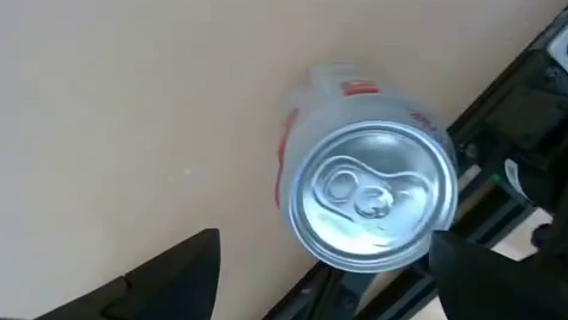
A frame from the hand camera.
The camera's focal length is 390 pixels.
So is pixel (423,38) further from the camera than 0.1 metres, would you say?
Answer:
yes
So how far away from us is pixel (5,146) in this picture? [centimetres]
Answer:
24.9 centimetres
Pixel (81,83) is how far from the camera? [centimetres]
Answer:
23.3 centimetres
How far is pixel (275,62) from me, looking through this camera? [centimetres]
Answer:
22.4 centimetres
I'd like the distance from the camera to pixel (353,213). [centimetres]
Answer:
12.2 centimetres
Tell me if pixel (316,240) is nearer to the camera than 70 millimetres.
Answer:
no
